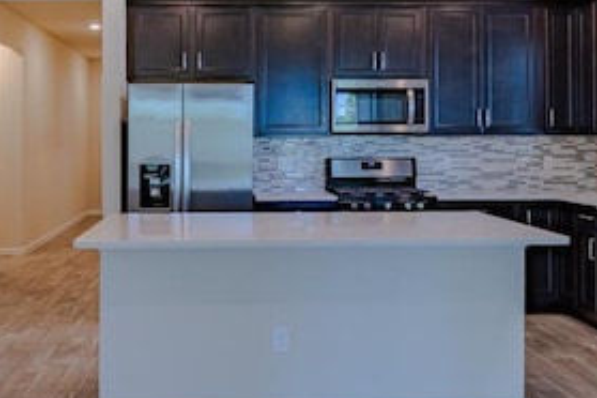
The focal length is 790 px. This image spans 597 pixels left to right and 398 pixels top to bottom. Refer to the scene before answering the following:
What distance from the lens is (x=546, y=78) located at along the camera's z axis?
6462 mm

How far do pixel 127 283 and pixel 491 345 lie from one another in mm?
1770

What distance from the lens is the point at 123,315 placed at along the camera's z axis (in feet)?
12.0

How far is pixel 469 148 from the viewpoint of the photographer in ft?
22.0

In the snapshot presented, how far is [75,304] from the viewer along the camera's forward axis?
21.0ft

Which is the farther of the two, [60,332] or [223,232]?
[60,332]

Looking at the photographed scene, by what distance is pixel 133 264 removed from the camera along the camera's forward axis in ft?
12.0

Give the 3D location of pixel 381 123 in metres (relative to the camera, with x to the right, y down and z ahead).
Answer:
(0.65, -0.60, 6.32)

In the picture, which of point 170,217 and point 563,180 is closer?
point 170,217

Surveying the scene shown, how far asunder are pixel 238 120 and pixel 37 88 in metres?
4.90

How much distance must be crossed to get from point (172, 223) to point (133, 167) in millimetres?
1760

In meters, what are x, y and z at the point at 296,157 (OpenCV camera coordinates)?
(-0.03, -0.35, 6.56)

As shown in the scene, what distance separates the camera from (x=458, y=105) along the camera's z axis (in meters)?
6.38

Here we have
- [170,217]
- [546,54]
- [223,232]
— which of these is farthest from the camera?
[546,54]

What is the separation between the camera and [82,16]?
8.55 metres

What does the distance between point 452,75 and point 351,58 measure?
0.82 m

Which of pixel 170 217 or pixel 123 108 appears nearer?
pixel 170 217

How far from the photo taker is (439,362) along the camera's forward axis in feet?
12.7

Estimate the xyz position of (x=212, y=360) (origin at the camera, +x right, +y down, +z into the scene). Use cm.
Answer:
(-41, 77, 373)

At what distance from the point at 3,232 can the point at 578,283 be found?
6.16m

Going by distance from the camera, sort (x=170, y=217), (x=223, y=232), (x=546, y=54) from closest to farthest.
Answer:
(x=223, y=232) < (x=170, y=217) < (x=546, y=54)

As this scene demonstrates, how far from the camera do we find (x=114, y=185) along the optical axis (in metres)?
5.71

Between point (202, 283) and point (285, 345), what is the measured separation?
500 mm
